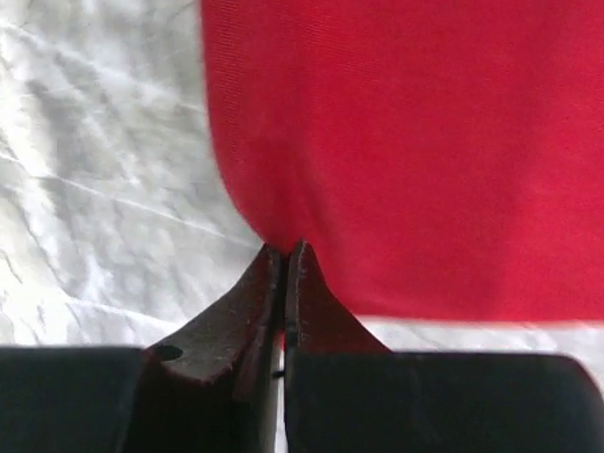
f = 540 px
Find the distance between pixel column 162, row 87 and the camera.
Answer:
around 5.6 inches
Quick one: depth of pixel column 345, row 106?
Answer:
around 5.9 inches
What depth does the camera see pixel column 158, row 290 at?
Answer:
around 6.9 inches
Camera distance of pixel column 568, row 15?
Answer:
around 5.5 inches
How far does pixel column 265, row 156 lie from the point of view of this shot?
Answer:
around 6.0 inches
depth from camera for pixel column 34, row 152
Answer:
around 5.8 inches
